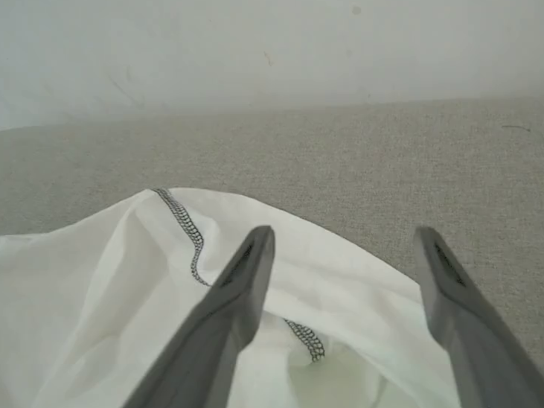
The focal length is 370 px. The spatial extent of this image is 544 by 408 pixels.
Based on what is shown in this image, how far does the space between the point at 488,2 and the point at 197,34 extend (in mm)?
342

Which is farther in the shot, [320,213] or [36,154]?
[36,154]

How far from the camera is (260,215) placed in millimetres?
257

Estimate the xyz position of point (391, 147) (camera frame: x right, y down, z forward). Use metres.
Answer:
(0.097, -0.046, 0.288)

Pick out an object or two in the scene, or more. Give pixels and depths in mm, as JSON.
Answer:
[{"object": "garment", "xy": [97, 325], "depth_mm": 236}]

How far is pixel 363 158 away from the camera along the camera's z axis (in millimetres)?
286

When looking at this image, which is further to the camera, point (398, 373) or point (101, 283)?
point (101, 283)

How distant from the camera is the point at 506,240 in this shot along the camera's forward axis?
19.8cm

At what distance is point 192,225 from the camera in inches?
10.02

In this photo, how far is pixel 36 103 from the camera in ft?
2.321

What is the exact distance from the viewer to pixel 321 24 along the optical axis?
408mm

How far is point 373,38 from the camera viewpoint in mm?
399

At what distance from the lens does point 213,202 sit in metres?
0.267

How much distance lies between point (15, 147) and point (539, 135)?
0.588 m

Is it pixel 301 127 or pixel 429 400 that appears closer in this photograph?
pixel 429 400

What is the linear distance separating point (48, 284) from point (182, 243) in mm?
93

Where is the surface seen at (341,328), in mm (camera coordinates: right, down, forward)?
(31, 57, 165)

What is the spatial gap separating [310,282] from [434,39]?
32.8cm
